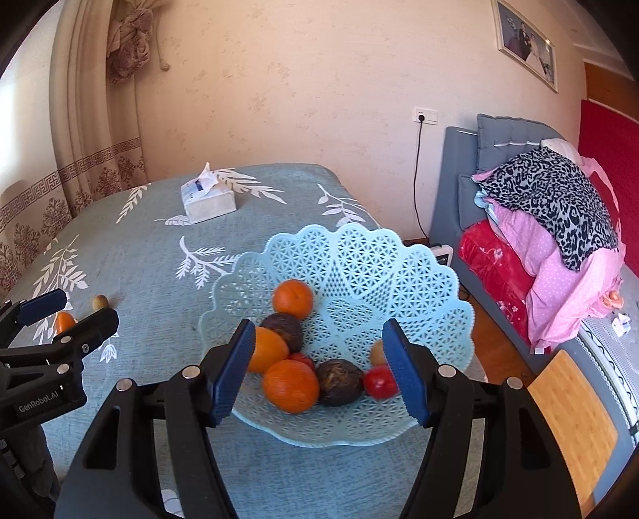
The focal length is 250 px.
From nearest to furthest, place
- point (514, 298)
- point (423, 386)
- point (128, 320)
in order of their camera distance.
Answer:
1. point (423, 386)
2. point (128, 320)
3. point (514, 298)

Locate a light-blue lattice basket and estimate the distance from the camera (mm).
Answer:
(360,260), 261 mm

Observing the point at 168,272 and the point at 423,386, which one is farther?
the point at 168,272

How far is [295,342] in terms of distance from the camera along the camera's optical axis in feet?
0.63

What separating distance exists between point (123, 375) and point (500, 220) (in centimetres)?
145.0

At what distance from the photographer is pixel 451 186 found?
1283mm

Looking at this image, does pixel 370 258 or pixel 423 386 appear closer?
pixel 423 386

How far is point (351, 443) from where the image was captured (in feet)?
0.34

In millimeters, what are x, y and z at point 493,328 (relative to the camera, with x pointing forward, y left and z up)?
(1050, -962, -361)

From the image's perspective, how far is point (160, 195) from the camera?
49.6cm

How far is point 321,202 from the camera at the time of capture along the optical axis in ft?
1.48

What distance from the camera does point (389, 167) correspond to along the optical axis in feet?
4.22

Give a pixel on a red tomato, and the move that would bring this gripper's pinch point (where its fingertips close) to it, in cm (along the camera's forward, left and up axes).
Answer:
(380, 382), offset (2.3, -4.3, -4.7)

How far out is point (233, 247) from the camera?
342 mm

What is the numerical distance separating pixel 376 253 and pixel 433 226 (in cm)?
148.8

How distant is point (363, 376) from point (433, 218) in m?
1.60

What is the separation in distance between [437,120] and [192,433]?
1614 millimetres

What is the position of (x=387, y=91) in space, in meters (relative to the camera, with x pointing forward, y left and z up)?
(1.033, -0.373, 0.905)

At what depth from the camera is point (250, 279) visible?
235 millimetres

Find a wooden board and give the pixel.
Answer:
(571,415)
